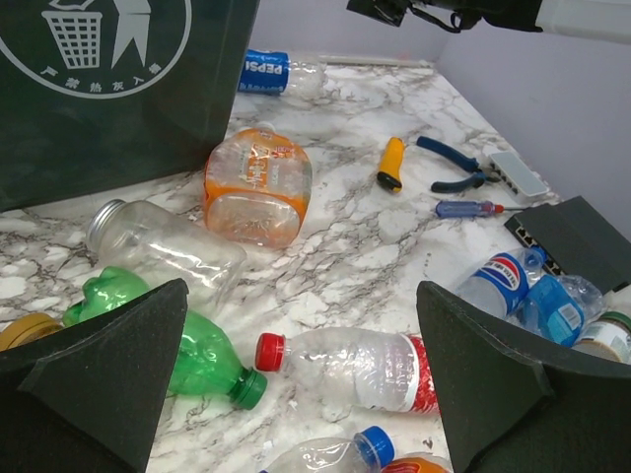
If you covered the left half of this photo with your hand, would most of the green bottle located at column 209, row 369 still be visible? No.
Which arrow key, right or left, moves a cursor on this image from the yellow handle toward the green bottle located at column 209, row 369? Left.
To bring the yellow handle and the gripper together by moving only the gripper, which way should it go in the camera view: right or left? Right.
Dragging both straight at the camera, does the yellow handle reach it before the green bottle located at column 209, row 369? No.
